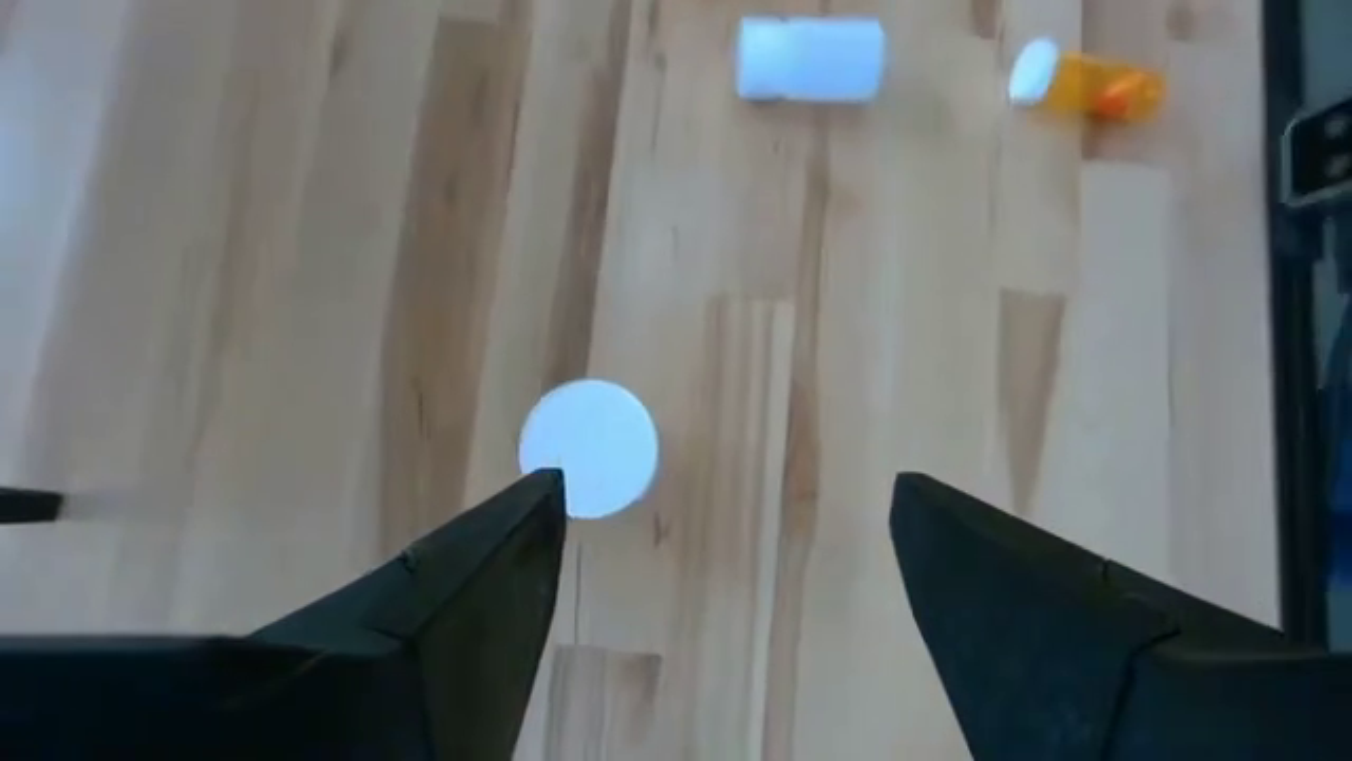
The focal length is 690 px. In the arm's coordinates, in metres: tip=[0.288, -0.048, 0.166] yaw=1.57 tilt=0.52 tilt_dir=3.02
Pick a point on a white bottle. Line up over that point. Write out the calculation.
White bottle: at (810, 60)
Going straight down, the gripper lands at: (677, 505)
Offset right in the image ≈ 0.057 m
Offset up in the image ≈ 0.190 m
Image right, in the arm's axes = (cos(yaw), sin(yaw)) = (cos(1.57), sin(1.57)) = (0.001, 1.000)
Image up, in the arm's axes = (-sin(yaw), cos(yaw)) = (-1.000, 0.001)
Move = offset right × image right + offset up × image up = 0.057 × (0.001, 1.000) + 0.190 × (-1.000, 0.001) = (-0.190, 0.057) m
Target = tip + move = (0.288, -0.048) + (-0.190, 0.057) = (0.098, 0.009) m
Distance to move = √((-0.190)² + 0.057²) = 0.198 m
Already lined up (within 0.02 m)? 0.198 ≥ 0.02, so no
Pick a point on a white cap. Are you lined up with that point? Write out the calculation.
White cap: at (588, 432)
Going straight down, the gripper lands at: (677, 505)
Offset right in the image ≈ -0.032 m
Offset up in the image ≈ 0.024 m
Image right, in the arm's axes = (cos(yaw), sin(yaw)) = (cos(1.57), sin(1.57)) = (0.001, 1.000)
Image up, in the arm's axes = (-sin(yaw), cos(yaw)) = (-1.000, 0.001)
Move = offset right × image right + offset up × image up = -0.032 × (0.001, 1.000) + 0.024 × (-1.000, 0.001) = (-0.024, -0.032) m
Target = tip + move = (0.288, -0.048) + (-0.024, -0.032) = (0.264, -0.080) m
Distance to move = √((-0.024)² + (-0.032)²) = 0.040 m
Lined up (within 0.02 m)? 0.040 ≥ 0.02, so no
